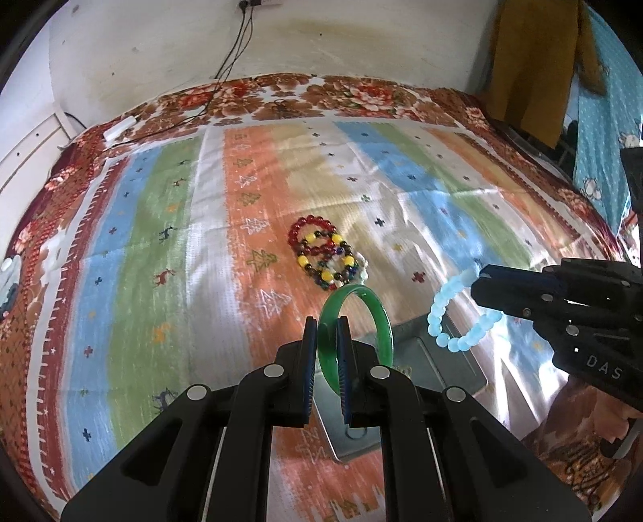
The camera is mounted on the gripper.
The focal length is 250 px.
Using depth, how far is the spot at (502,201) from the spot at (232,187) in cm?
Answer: 61.1 centimeters.
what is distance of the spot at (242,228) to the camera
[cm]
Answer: 34.9 centimeters.
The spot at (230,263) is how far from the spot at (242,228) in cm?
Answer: 6.8 centimeters.
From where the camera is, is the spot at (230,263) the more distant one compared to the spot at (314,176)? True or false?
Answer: False.
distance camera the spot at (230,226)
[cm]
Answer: 35.0 centimeters.
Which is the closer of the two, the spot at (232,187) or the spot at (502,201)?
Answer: The spot at (232,187).
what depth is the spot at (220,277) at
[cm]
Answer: 28.9 centimeters.
